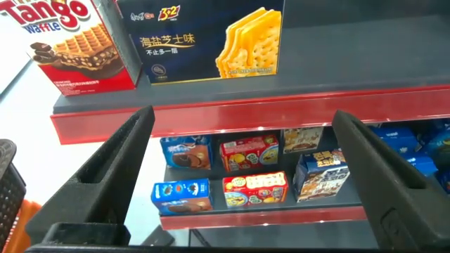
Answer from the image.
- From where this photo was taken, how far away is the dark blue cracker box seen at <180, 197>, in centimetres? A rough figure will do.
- 52 cm
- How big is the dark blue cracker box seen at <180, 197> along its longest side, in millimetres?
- 132 mm
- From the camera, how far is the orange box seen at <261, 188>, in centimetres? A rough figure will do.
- 51 cm
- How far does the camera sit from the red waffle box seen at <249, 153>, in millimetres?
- 572 mm
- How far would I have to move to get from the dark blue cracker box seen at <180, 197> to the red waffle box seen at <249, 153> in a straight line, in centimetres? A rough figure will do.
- 19 cm
